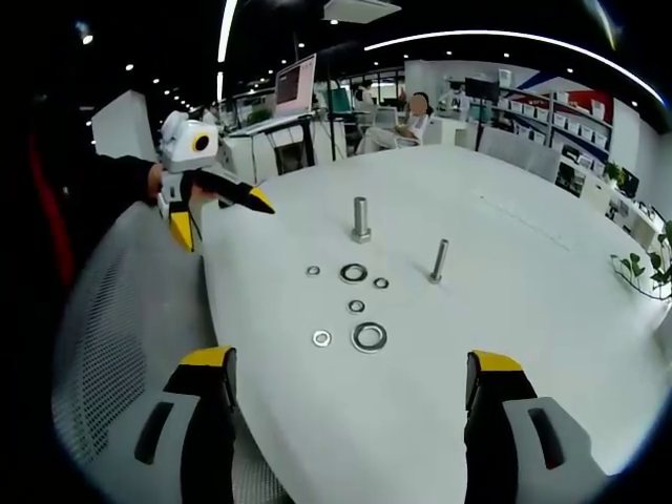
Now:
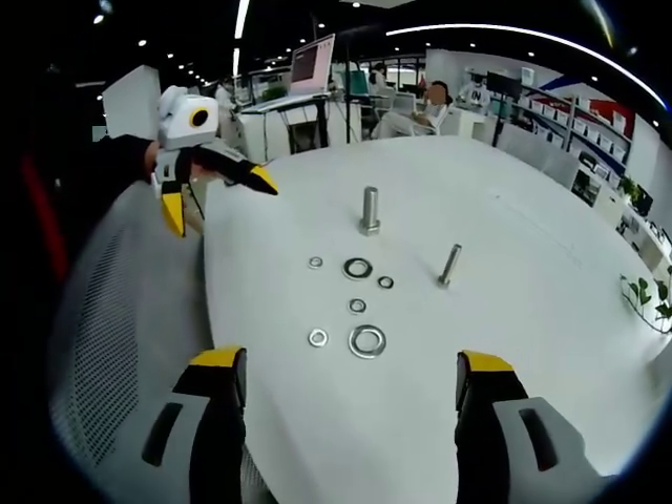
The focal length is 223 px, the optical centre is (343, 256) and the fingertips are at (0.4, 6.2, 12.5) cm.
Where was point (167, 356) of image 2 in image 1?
[169, 361]
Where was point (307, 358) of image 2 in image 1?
[312, 358]
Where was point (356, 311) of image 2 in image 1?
[356, 311]
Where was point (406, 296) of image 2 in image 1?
[402, 294]
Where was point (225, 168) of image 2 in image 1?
[224, 190]
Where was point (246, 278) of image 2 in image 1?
[247, 289]
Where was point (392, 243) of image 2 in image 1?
[384, 247]
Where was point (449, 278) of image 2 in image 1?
[441, 274]
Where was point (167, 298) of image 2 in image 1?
[170, 310]
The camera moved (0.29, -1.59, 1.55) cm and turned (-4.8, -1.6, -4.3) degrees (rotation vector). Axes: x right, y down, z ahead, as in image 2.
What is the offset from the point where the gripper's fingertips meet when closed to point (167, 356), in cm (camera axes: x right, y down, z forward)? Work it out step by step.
Same point in image 1: (169, 361)
Lens distortion: too large to triangulate
Depth by eye: about 16.7 cm
Right of the camera: about -19.2 cm
Down from the camera: about 10.9 cm
Offset = (right, down, depth) - fingertips = (-19.2, 10.9, 16.7) - (0.4, 6.2, 12.5) = (-19.6, 4.7, 4.2) cm
Between the fingers? no
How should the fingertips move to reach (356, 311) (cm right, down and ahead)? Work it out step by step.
Same point in image 1: (356, 311)
Lens distortion: small
Without the rotation = (356, 311) rotated by (4.8, 1.6, 4.3) degrees = (359, 293)
Disparity in y = 293 - 311 = -18 px
Pixels from centre = 293 - 256 = 37 px
Depth = (focal length * move down - pixels from centre * move ahead) / disparity = (223 * (-1.59) - 37 * 1.55) / (-18) = (-354.57 - 57.35) / (-18) = -411.92 / (-18) = 22.9 cm
Right of the camera: about 1.3 cm
Down from the camera: about 5.8 cm
Offset = (right, down, depth) - fingertips = (1.3, 5.8, 22.9) - (0.4, 6.2, 12.5) = (0.9, -0.4, 10.4) cm
Between the fingers? no
